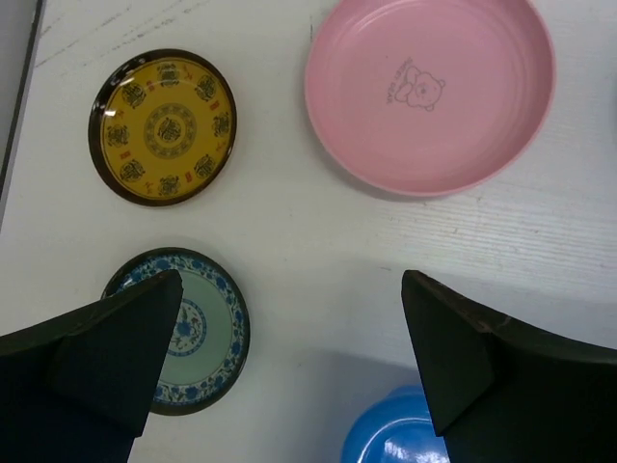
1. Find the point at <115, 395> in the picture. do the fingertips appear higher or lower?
higher
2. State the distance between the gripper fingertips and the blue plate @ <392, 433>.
11.7 cm
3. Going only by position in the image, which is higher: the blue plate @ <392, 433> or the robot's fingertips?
the robot's fingertips
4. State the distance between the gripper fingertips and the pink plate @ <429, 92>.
25.8 cm
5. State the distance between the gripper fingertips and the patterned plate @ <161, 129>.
28.2 cm
